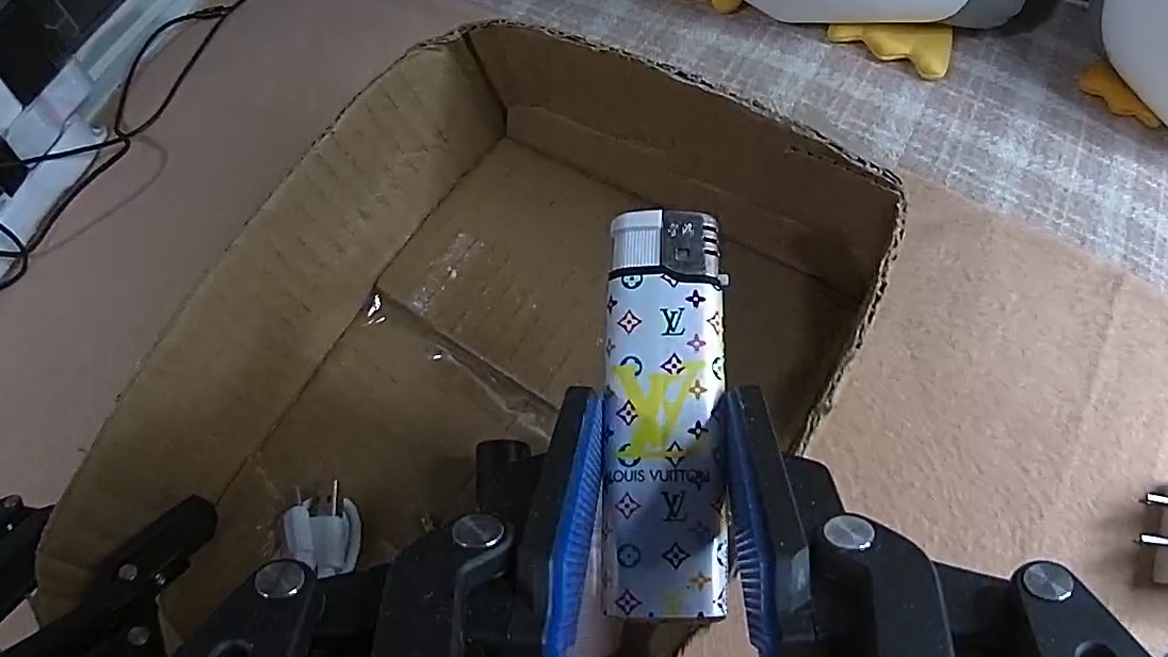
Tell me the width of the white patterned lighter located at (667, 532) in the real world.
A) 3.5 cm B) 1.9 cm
B)
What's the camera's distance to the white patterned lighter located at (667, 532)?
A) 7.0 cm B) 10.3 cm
B)
